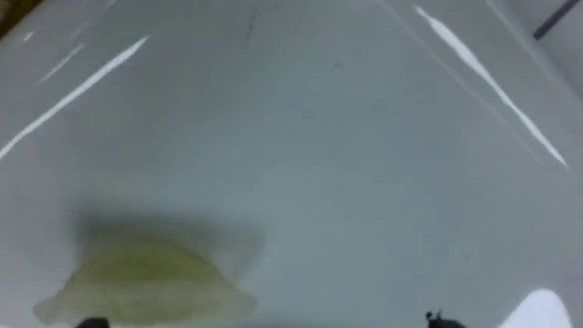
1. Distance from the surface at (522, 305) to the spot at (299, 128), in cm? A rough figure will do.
8
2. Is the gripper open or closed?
The gripper looks open, as the dark tips at the bottom edge are well apart.
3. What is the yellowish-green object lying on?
It is lying on a smooth, shiny grey-white surface.
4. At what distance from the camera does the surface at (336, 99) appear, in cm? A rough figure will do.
16
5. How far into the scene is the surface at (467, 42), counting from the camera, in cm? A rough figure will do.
17
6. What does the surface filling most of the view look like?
It is a smooth, glossy, pale grey surface with bright streaks of reflected light.
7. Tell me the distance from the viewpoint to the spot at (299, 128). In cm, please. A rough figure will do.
16
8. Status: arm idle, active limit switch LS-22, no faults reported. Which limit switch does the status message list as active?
LS-22
